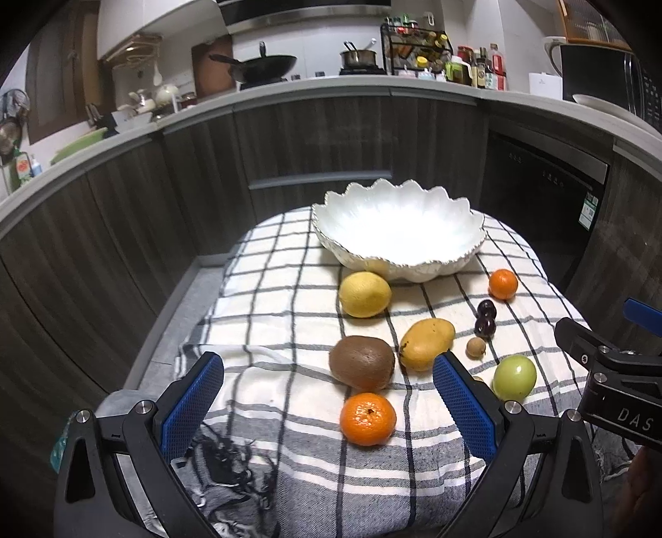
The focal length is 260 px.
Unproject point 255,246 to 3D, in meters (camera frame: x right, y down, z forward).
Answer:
(-0.138, -0.068, 0.467)

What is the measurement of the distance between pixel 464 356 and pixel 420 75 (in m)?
1.237

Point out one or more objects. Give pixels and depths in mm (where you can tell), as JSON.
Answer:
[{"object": "white scalloped bowl", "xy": [396, 231], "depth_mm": 458}, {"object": "mango", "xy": [426, 344], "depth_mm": 231}, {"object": "spice rack", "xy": [418, 49]}, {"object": "wok", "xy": [265, 66], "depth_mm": 773}, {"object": "kiwi", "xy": [362, 363], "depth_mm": 210}, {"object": "lemon", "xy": [364, 295], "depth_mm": 281}]

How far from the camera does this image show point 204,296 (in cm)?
110.0

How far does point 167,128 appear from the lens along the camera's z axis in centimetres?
77.2

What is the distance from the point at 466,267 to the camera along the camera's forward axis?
36.8cm

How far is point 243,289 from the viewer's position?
1.222 ft

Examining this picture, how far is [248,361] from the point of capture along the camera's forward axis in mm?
264

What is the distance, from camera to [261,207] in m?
1.041

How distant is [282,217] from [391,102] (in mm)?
632

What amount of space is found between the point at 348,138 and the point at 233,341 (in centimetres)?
84.5

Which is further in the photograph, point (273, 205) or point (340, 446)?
point (273, 205)

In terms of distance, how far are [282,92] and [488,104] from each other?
78.3cm

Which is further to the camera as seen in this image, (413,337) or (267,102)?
(267,102)

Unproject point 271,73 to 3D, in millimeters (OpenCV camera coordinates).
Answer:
(-251, -926, 832)

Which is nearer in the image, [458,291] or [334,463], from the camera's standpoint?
[334,463]

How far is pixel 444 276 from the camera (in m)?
0.359

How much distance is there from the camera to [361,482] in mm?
162
